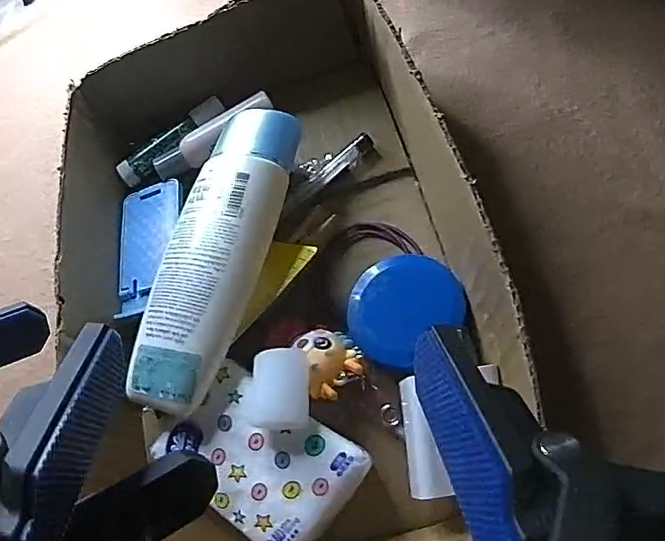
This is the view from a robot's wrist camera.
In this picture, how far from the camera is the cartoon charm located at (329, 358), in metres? 0.220 metres
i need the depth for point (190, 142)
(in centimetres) 27.8 centimetres
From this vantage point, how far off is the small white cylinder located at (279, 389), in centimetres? 20.3 centimetres
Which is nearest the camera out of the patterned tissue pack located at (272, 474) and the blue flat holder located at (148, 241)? The patterned tissue pack
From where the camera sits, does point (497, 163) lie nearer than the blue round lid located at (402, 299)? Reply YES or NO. NO
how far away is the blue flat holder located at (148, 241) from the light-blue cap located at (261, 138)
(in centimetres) 7.9 centimetres
